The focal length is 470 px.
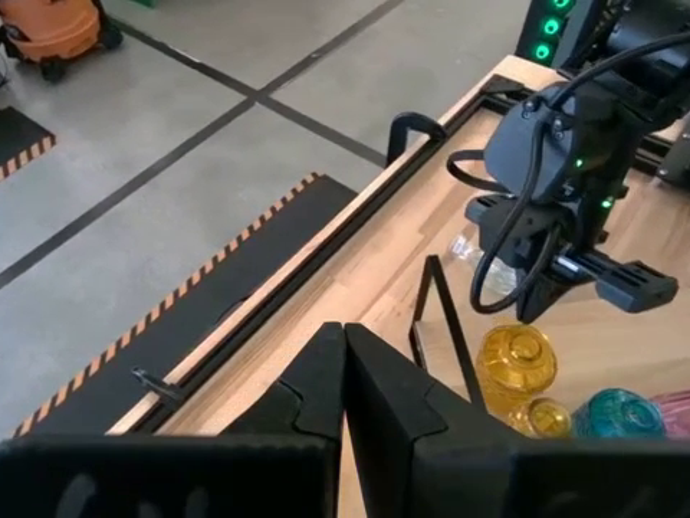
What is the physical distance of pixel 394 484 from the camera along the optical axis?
6.8 centimetres

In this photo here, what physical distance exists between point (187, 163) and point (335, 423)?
2179 millimetres

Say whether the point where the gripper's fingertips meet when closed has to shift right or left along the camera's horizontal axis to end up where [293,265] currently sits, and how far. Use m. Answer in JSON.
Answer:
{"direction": "left", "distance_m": 0.074}

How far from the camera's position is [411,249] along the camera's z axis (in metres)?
0.703

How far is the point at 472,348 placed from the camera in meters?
0.559

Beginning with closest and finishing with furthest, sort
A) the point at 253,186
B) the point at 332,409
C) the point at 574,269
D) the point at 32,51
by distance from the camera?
the point at 332,409
the point at 574,269
the point at 253,186
the point at 32,51

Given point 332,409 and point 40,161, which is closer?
point 332,409

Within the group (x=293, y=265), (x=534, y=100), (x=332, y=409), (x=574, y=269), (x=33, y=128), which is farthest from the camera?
(x=33, y=128)

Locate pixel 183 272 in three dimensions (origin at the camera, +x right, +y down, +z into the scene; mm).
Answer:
(-612, 52, 1712)

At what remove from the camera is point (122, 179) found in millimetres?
2009

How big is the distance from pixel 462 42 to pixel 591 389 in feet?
8.286

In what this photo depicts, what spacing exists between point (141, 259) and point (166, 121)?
85.4cm

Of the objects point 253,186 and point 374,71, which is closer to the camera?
point 253,186

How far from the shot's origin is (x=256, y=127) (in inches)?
87.40

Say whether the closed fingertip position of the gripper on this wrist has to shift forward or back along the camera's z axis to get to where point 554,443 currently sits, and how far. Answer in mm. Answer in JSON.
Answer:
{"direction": "back", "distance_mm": 73}

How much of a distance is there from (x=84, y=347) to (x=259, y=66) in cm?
173.8

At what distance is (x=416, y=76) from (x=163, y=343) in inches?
71.78

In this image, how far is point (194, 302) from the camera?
1.618m

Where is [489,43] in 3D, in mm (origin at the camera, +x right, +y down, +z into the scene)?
(788, -1183, 2636)

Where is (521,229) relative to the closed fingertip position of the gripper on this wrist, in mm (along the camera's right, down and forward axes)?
(135, -43, 265)

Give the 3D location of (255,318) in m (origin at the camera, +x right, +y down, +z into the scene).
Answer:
(-0.121, 0.080, 0.617)

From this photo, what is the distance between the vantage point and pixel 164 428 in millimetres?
538

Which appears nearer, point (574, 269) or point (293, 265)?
point (574, 269)

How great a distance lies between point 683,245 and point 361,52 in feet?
7.325

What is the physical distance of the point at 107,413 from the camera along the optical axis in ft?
4.516

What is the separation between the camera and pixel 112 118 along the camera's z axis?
2262 mm

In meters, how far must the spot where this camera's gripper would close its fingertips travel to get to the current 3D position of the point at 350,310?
0.531
